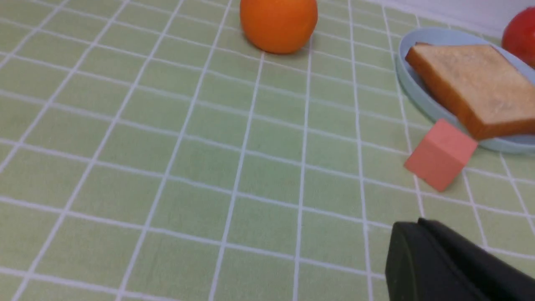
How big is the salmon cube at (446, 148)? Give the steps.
True size ≈ 4.7 cm
Edge pixels: (423, 179), (460, 130)
Size in pixels = √((460 - 423)² + (179 - 130)²) = 61 px
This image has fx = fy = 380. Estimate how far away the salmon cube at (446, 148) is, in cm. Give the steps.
Distance = focal length × true size / size in pixels = 380 × 4.7 / 61 = 29.3 cm
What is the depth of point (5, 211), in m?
0.209
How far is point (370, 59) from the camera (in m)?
0.408
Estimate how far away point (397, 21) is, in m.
0.487
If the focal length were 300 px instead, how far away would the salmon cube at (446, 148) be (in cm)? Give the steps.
Distance = focal length × true size / size in pixels = 300 × 4.7 / 61 = 23.1 cm
